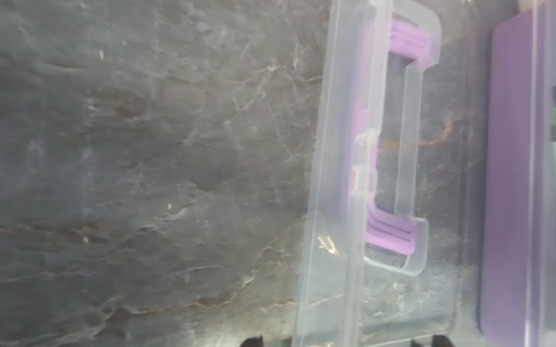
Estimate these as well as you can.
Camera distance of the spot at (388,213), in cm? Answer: Somewhere near 17.8cm.
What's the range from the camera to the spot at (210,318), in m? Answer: It's about 0.132m away.
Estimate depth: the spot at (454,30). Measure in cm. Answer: It's about 21.9cm away.
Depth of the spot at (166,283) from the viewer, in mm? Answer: Looks like 126mm.
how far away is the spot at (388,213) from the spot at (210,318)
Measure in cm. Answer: About 10.9cm.
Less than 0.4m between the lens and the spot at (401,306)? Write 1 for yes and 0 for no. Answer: 1
